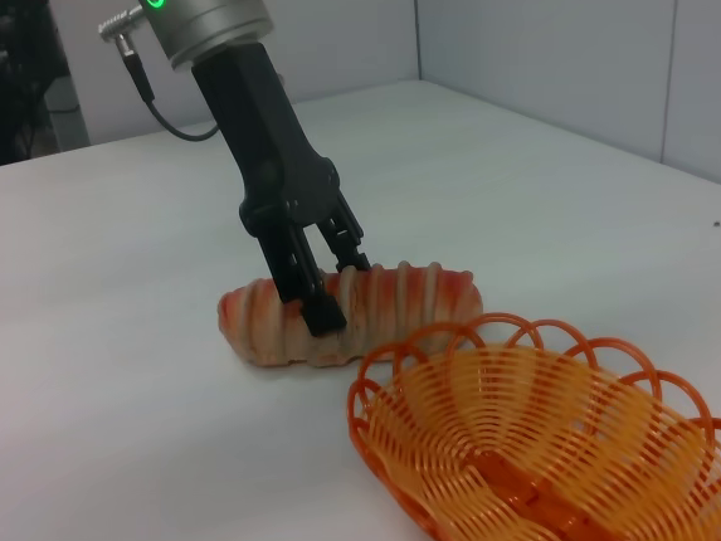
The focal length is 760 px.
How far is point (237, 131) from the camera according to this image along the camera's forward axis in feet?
1.144

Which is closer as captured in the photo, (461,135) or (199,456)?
(199,456)

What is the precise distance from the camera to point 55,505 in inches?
13.59

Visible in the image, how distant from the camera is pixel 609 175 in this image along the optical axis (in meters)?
0.625

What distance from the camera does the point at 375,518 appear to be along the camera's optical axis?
314 millimetres

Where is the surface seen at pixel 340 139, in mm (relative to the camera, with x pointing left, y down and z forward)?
(21, -138, 798)

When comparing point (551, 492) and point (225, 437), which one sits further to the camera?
point (225, 437)

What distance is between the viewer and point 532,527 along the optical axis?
29.5cm

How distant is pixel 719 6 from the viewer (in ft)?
1.803

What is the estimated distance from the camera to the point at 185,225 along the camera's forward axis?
0.626 m

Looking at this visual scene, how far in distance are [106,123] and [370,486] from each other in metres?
0.677

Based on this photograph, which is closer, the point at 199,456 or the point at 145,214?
the point at 199,456

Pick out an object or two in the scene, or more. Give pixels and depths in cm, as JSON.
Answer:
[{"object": "grey wall", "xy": [579, 39], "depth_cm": 69.8}]

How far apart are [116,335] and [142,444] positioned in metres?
0.118

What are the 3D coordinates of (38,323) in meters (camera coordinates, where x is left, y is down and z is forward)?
(0.206, 0.034, 0.501)

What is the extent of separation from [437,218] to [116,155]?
1.349ft

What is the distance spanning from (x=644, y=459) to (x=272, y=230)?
0.623 ft

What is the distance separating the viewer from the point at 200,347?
0.452 m
